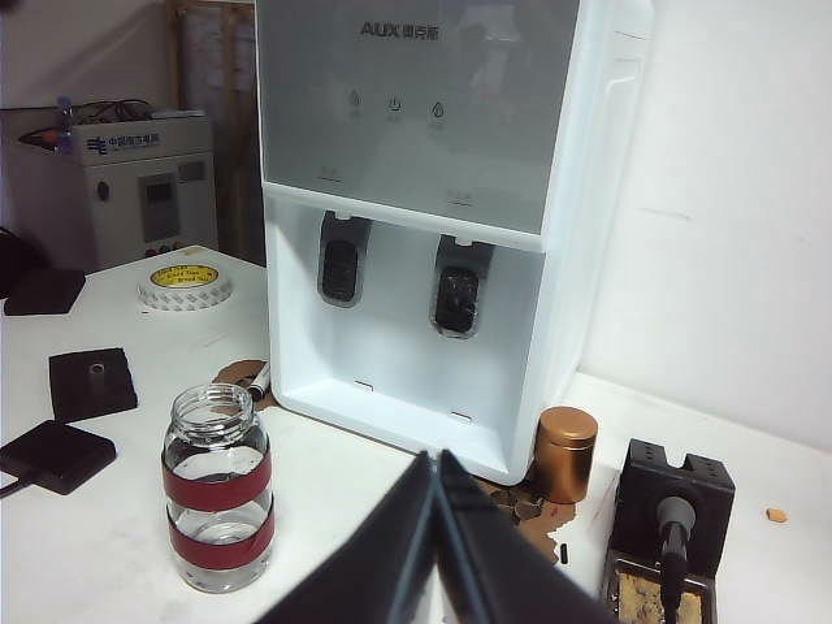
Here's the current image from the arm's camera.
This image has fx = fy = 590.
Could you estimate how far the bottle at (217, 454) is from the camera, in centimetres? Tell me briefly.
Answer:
Roughly 34.4 cm from the viewpoint.
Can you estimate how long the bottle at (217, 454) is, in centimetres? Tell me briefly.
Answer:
Probably 13.3 cm.
